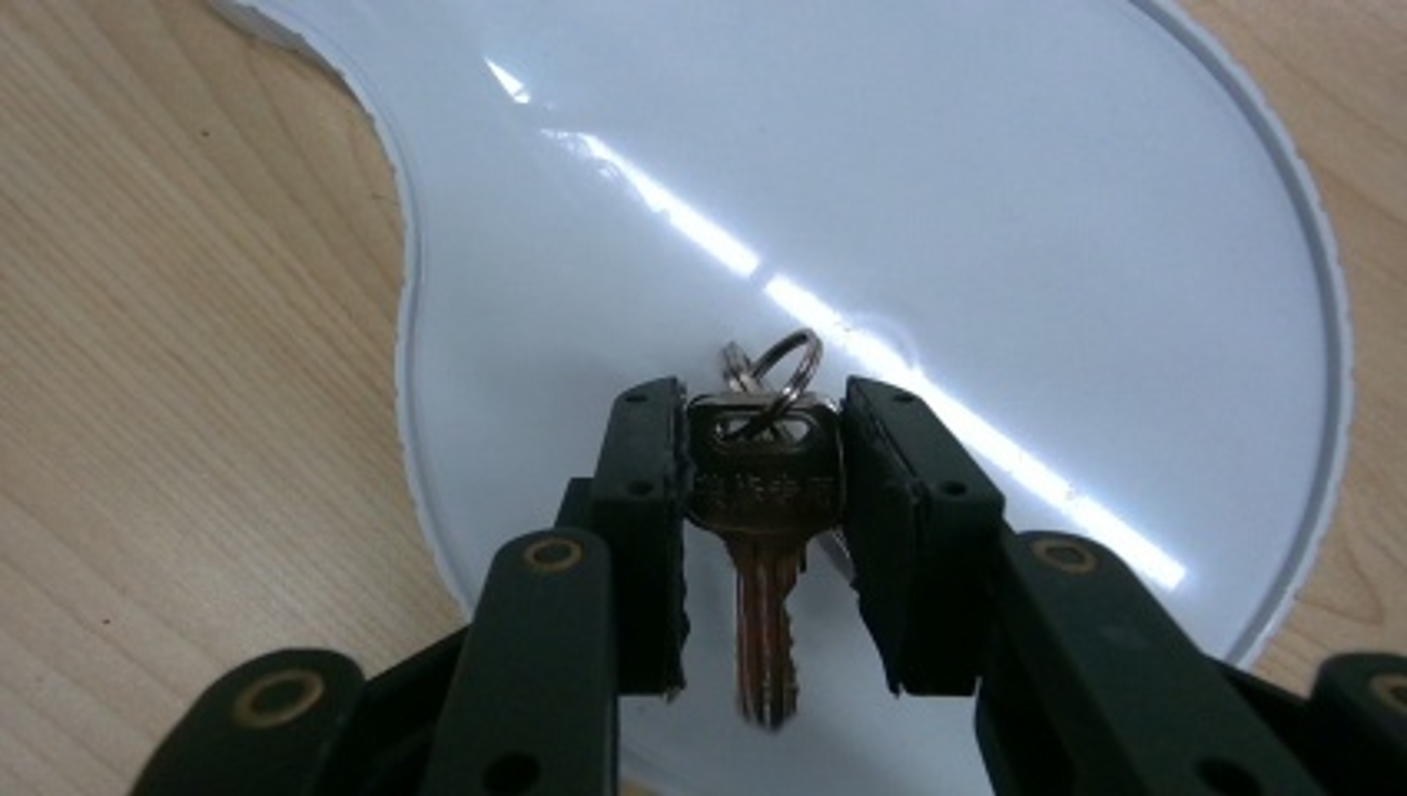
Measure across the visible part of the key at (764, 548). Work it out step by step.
True size ≈ 4.2 cm
Edges: (764, 393), (764, 724)
Apparent size = 724 − 393 = 331 px
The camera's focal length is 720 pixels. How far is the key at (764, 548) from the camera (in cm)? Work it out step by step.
Distance from the camera = focal length × true size / apparent size = 720 × 4.2 / 331 = 9.1 cm
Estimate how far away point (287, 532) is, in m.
0.145
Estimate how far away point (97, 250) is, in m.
0.147
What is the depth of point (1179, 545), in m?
0.129
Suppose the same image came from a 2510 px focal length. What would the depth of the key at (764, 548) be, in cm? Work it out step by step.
Distance from the camera = focal length × true size / apparent size = 2510 × 4.2 / 331 = 31.8 cm
